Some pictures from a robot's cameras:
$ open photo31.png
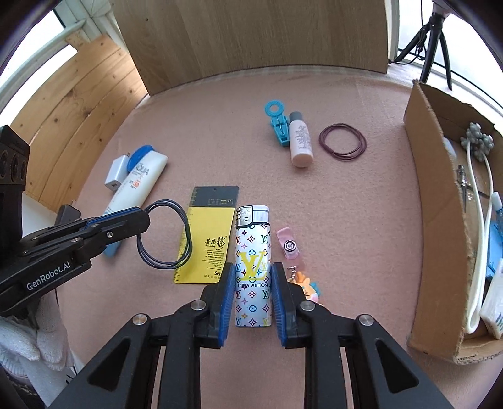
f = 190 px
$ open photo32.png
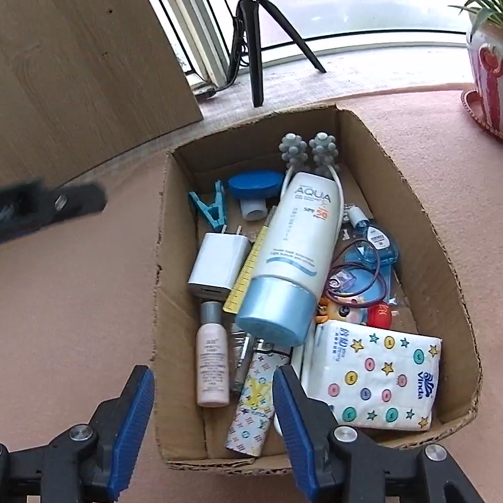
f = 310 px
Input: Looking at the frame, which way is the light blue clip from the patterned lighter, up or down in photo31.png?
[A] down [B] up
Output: [B] up
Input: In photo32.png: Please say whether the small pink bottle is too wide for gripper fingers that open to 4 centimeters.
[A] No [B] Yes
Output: [A] No
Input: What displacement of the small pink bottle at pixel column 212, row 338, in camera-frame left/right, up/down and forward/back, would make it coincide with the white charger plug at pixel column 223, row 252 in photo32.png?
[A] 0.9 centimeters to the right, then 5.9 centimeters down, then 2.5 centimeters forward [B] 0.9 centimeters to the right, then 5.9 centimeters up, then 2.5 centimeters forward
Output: [B] 0.9 centimeters to the right, then 5.9 centimeters up, then 2.5 centimeters forward
